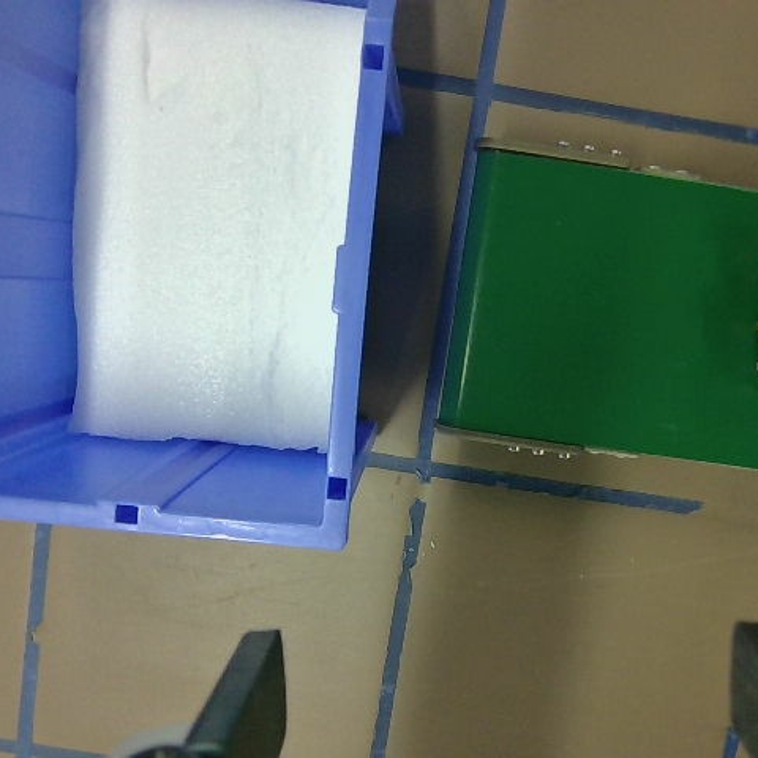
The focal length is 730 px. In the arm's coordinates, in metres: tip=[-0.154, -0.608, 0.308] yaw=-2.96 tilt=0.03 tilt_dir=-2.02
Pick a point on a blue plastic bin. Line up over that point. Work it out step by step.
Blue plastic bin: pixel (10, 461)
Spot straight below the gripper: (458, 429)
Gap right in the image: about -0.237 m
Gap up in the image: about 0.002 m
Image right, in the arm's axes = (cos(yaw), sin(yaw)) = (cos(-2.96), sin(-2.96)) = (-0.984, -0.181)
Image up, in the arm's axes = (-sin(yaw), cos(yaw)) = (0.181, -0.984)
Move = gap right * image right + gap up * image up = -0.237 * (-0.984, -0.181) + 0.002 * (0.181, -0.984) = (0.234, 0.041) m
Target = tip + move = (-0.154, -0.608) + (0.234, 0.041) = (0.080, -0.567) m
Length of the move = sqrt(0.234^2 + 0.041^2) = 0.238 m
Lined up already (within 0.02 m)? 0.238 >= 0.02, so no
